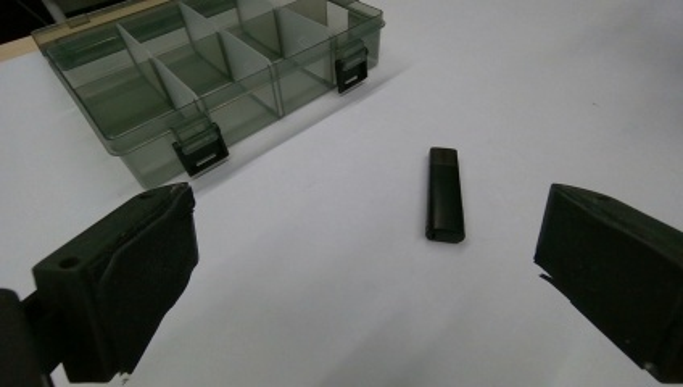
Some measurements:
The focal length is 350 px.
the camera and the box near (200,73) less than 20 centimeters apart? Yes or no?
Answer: No.
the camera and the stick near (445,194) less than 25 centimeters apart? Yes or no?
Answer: Yes.
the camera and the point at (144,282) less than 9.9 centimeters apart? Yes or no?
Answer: Yes.
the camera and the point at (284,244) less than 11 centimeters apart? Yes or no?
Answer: No.
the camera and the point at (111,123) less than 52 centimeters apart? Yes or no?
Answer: Yes.
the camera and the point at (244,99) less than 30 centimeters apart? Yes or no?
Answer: Yes.
